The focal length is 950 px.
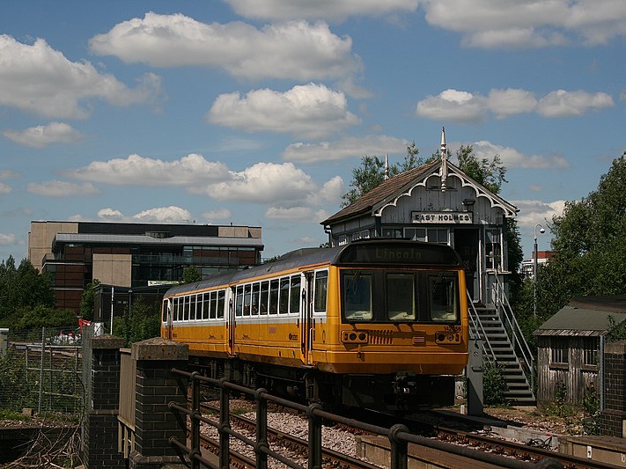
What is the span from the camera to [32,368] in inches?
892

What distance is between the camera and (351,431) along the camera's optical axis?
53.2 feet

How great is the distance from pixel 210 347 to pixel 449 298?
34.1 feet

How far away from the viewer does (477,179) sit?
52.5 meters

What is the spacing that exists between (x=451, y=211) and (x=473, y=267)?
187 cm

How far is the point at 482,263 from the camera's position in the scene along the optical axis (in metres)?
29.0

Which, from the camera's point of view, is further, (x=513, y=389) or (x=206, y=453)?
(x=513, y=389)

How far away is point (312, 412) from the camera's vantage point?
20.5ft

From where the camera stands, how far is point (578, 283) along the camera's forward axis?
42.3 metres

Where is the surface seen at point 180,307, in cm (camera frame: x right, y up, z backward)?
(-425, -235, -3062)

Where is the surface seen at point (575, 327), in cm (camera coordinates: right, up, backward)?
(626, -223, -2273)

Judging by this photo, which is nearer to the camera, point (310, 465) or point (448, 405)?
point (310, 465)

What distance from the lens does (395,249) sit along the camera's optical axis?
16.4 metres

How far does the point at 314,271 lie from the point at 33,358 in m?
16.3

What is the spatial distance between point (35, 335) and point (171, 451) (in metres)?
27.2

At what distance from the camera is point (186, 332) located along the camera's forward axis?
29288mm

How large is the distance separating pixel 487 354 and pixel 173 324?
11.4 metres

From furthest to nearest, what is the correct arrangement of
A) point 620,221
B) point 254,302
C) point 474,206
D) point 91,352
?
point 620,221, point 474,206, point 254,302, point 91,352

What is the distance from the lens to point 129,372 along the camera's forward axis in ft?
40.5

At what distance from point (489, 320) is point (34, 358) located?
14.5 meters

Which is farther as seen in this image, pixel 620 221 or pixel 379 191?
pixel 620 221

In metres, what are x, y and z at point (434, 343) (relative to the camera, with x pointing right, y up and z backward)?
(2.08, -1.87, -16.29)

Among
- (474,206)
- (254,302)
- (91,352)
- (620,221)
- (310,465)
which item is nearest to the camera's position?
(310,465)
